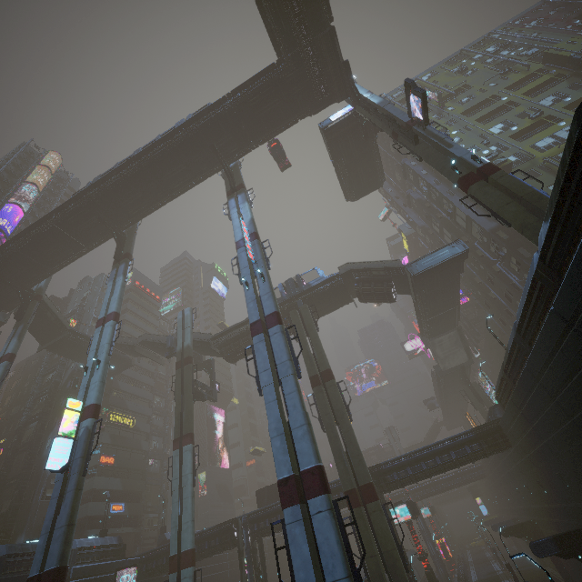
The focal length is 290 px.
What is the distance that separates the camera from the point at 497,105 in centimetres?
3744

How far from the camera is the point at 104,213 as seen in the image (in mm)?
33594

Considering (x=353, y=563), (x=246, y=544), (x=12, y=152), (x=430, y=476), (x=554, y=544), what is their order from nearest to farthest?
1. (x=353, y=563)
2. (x=554, y=544)
3. (x=430, y=476)
4. (x=246, y=544)
5. (x=12, y=152)

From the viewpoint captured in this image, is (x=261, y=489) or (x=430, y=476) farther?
(x=261, y=489)

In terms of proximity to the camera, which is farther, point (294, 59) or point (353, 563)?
point (294, 59)

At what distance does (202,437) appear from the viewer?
67.9 meters

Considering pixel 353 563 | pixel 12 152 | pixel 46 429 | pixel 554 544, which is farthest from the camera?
pixel 12 152

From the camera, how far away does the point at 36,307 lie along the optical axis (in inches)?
1457

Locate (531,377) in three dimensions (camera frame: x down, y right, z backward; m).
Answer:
(4.51, 12.50, -15.12)

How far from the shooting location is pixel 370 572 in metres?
17.9

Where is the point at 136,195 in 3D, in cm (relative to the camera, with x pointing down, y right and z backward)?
(-1081, -1753, -3309)

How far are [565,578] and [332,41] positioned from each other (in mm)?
54569

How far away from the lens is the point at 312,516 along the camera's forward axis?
464 inches

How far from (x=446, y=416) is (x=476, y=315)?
97.5 ft

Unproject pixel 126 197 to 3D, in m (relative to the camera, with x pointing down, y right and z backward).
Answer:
(-10.56, -18.60, -32.97)

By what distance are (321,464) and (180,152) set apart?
3162cm

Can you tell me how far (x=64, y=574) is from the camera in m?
15.5

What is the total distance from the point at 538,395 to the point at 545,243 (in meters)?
9.71

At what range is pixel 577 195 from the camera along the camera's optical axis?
27.7 feet

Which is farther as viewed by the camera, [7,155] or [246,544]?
[7,155]

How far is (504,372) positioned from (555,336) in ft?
32.0

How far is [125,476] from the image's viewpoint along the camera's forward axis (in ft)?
148

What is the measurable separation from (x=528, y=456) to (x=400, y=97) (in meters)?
52.0
